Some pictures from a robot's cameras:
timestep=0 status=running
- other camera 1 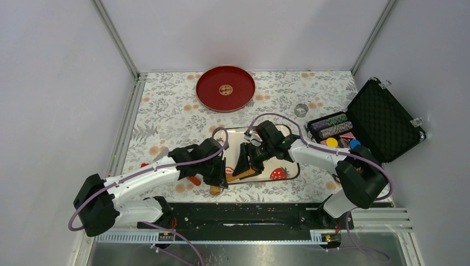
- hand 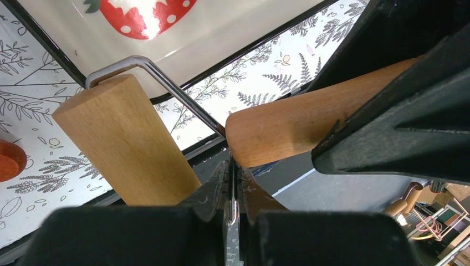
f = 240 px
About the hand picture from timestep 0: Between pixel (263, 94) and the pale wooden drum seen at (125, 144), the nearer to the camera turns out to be the pale wooden drum seen at (125, 144).
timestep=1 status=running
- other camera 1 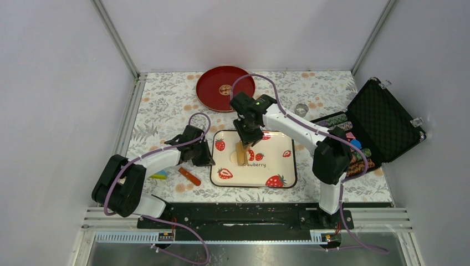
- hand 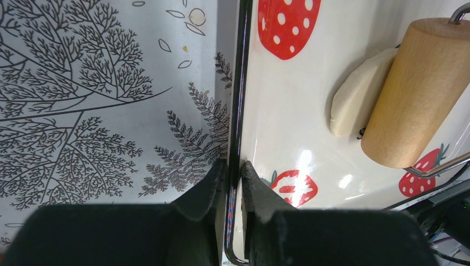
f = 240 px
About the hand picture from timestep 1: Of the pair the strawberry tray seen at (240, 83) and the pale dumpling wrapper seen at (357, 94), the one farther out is the pale dumpling wrapper.
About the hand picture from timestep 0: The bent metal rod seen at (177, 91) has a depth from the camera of 0.11 m.
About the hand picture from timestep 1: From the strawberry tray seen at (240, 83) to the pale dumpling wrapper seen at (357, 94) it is 0.09 m.
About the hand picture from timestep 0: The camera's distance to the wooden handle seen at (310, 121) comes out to 0.10 m.
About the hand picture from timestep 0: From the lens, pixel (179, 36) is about 0.17 m away.
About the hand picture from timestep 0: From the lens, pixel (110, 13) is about 0.14 m away.
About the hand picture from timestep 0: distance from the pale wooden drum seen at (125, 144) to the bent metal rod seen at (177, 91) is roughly 0.03 m
